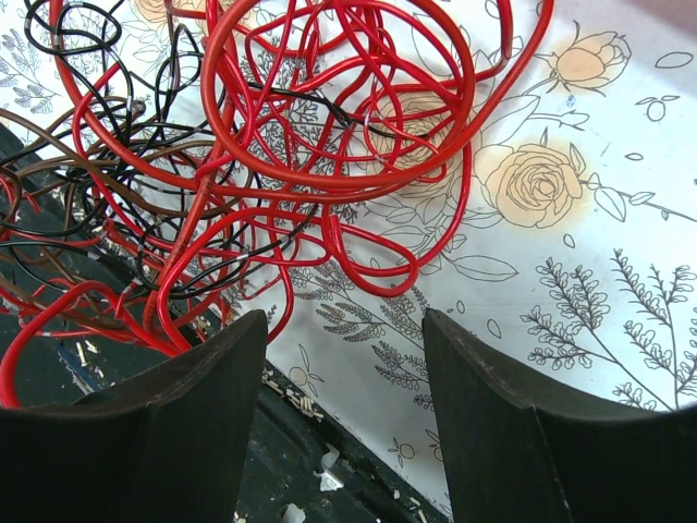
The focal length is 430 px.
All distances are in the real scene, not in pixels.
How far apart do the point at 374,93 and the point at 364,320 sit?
0.083 metres

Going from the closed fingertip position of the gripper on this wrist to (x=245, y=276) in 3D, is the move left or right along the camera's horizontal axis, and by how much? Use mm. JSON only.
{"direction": "left", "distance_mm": 42}

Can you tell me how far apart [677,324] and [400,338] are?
8.5cm

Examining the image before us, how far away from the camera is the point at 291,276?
0.576 ft

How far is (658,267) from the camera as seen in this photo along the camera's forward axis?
124 millimetres

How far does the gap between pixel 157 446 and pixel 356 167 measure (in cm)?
11.9

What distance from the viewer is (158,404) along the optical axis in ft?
0.229

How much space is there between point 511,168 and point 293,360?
0.364ft

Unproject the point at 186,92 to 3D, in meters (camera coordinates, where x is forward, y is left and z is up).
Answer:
(0.191, 0.073, 0.078)

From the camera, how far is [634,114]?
12.4cm

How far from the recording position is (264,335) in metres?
0.144

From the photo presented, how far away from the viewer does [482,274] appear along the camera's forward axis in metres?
0.145

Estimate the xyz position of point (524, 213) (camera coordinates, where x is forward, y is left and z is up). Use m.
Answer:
(0.138, -0.057, 0.017)

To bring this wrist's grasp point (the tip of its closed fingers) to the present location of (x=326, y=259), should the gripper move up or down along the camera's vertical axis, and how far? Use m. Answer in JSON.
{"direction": "up", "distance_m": 0.022}

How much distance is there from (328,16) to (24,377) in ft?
0.879

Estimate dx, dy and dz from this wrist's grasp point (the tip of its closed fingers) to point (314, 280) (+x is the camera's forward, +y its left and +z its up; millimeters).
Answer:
(22, 12, 13)

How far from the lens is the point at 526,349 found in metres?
0.141

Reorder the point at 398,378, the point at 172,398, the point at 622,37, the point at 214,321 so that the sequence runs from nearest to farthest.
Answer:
the point at 172,398 → the point at 622,37 → the point at 398,378 → the point at 214,321

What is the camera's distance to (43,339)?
0.249 m

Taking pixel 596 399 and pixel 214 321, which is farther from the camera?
pixel 214 321

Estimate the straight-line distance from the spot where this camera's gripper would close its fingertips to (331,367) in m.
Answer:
0.031

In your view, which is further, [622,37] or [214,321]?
[214,321]

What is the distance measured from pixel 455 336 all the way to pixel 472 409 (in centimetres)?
2.5

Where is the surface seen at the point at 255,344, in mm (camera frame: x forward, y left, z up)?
(131, 29, -24)

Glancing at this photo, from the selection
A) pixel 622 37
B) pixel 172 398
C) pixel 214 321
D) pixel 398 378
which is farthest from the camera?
pixel 214 321

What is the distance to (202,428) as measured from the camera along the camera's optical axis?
0.279 feet

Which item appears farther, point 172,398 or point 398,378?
point 398,378
